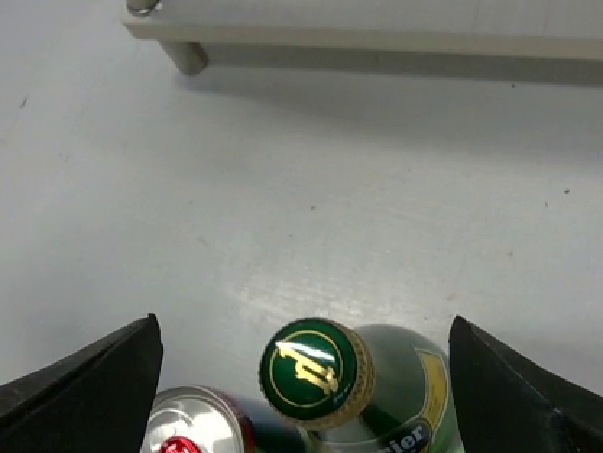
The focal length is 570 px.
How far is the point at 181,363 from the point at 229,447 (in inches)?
6.58

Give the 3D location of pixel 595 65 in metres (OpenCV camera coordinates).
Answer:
(0.177, -0.096, 0.339)

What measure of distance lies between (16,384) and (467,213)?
0.276m

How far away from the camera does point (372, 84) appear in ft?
1.252

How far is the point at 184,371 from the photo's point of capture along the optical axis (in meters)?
0.347

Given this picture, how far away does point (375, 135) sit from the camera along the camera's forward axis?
367 mm

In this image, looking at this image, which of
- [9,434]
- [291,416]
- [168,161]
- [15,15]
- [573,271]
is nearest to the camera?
[9,434]

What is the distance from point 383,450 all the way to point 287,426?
69 millimetres

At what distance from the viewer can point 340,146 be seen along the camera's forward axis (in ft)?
1.219

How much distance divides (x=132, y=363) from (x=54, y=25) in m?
0.459

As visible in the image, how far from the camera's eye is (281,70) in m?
0.409

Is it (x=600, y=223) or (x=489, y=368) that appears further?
(x=600, y=223)

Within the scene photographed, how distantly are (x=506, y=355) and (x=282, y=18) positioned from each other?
27.7 centimetres

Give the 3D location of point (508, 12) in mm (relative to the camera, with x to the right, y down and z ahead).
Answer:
(107, -111, 297)

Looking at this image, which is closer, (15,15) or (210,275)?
(210,275)

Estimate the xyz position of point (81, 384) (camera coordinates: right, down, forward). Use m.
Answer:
(-0.040, 0.028, 0.102)

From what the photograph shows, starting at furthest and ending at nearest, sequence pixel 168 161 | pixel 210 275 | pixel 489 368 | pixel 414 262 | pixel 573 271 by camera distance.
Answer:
pixel 168 161 → pixel 210 275 → pixel 414 262 → pixel 573 271 → pixel 489 368

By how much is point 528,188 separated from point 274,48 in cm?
20.7

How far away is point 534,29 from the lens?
0.288m

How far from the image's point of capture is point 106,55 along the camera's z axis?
1.536 feet

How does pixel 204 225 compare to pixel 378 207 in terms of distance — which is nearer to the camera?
pixel 378 207

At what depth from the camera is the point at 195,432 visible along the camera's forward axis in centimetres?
19.4

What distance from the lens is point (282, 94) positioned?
0.401 metres
